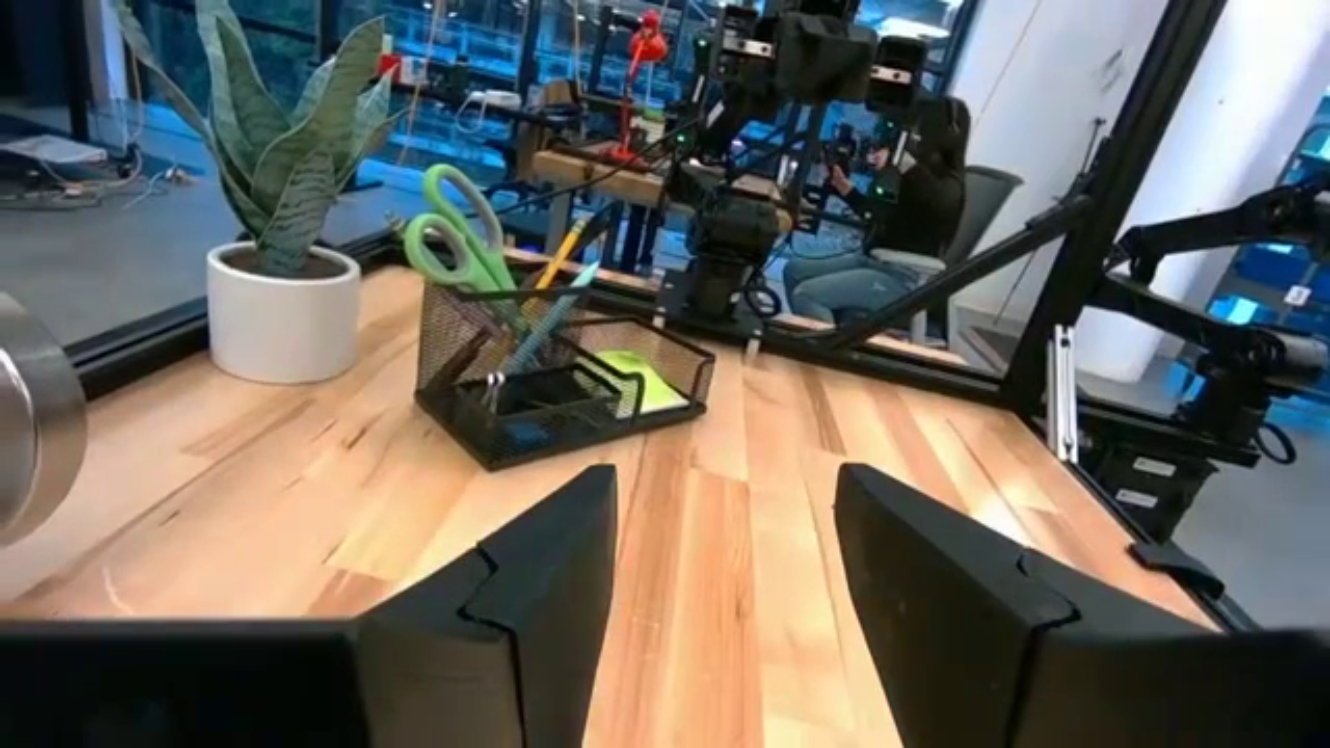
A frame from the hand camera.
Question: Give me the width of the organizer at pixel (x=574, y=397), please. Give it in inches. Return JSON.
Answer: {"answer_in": 4.6}

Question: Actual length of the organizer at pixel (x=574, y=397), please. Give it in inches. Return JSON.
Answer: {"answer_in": 9.5}

